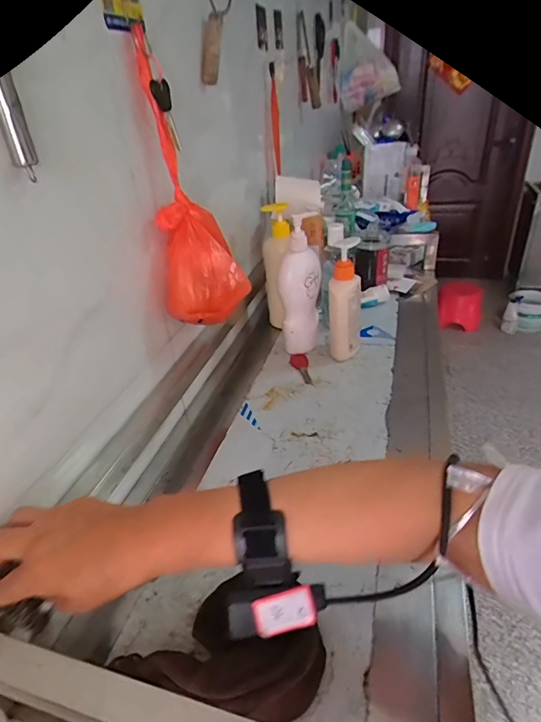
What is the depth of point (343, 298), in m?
0.655
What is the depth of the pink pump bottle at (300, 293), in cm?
68.4
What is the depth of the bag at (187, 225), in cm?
47.8
